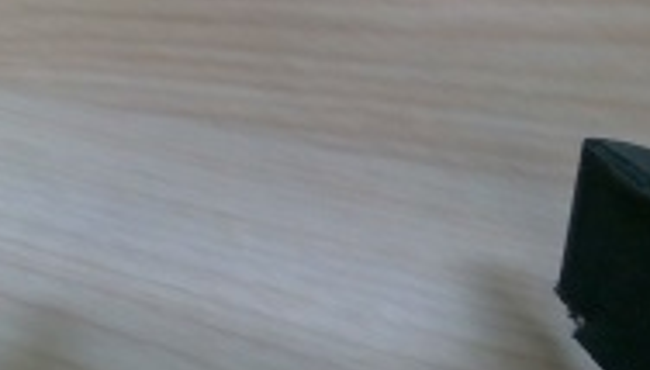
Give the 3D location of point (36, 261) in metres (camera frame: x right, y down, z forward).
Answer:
(-0.046, 0.012, 0.115)

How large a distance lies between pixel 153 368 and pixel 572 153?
75mm

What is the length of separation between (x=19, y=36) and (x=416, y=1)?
0.246 ft

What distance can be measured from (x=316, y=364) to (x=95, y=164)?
4.9 centimetres

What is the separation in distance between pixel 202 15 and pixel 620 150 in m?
0.078

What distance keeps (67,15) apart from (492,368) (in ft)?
0.313

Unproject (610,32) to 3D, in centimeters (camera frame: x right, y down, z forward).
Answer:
(5.0, -2.7, 14.2)

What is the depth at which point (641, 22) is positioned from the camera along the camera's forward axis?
0.469 feet

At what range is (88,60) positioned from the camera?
132 mm

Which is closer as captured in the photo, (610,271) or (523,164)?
(610,271)

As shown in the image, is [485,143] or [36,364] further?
[485,143]

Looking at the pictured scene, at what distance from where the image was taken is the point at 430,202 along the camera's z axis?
0.409ft

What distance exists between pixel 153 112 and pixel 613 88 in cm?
7.9

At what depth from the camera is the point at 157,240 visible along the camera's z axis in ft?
0.387

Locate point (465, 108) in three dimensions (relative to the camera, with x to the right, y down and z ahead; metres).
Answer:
(0.023, -0.013, 0.133)

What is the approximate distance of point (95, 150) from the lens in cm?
12.4

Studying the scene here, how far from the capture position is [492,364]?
0.114 m

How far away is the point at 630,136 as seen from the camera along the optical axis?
13.3 centimetres

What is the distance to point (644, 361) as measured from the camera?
0.085 m

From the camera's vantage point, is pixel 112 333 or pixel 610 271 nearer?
pixel 610 271

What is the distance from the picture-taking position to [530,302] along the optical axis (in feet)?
0.389
